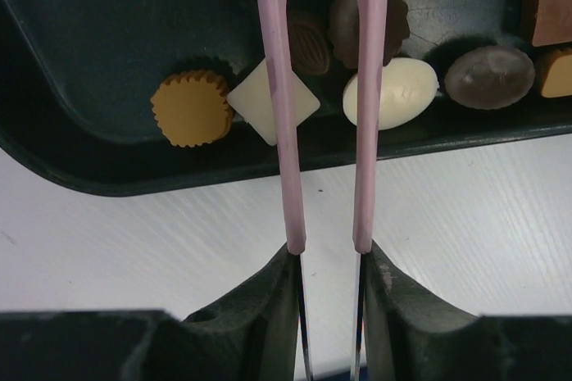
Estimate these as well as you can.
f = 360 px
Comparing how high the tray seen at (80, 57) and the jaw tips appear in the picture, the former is higher.
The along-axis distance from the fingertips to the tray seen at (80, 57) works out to 2.0in.
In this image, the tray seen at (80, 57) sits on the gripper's left.
